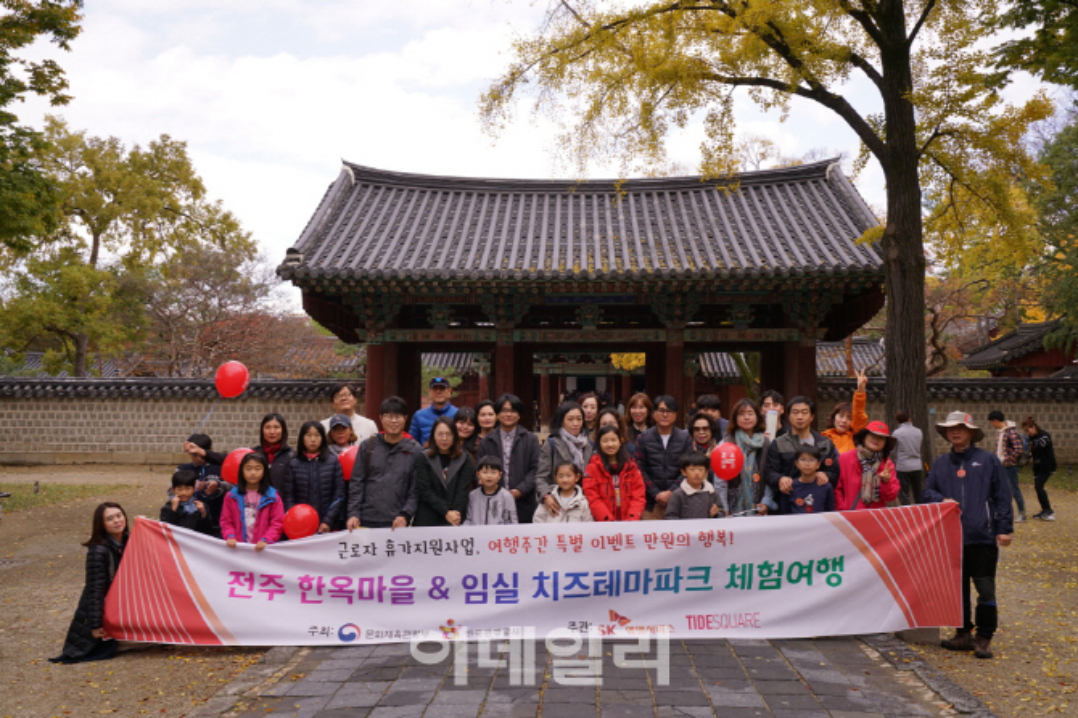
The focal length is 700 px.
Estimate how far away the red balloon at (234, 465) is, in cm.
610.2
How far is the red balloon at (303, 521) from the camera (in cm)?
544.9
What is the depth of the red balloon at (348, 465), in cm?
611.3
